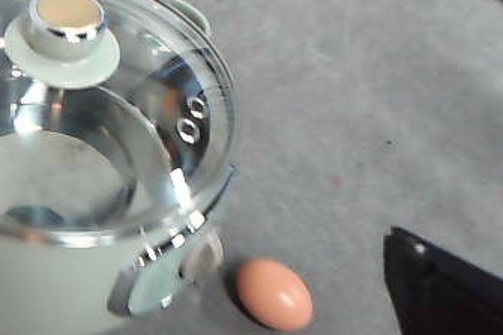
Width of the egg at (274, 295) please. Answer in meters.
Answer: Something like 0.059 meters.
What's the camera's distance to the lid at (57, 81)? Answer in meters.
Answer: The lid at (57, 81) sits about 0.397 meters away.
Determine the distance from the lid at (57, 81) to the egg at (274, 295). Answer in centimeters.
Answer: Best guess: 22.4 centimeters.
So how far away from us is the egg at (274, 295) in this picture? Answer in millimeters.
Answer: 487 millimeters, roughly.
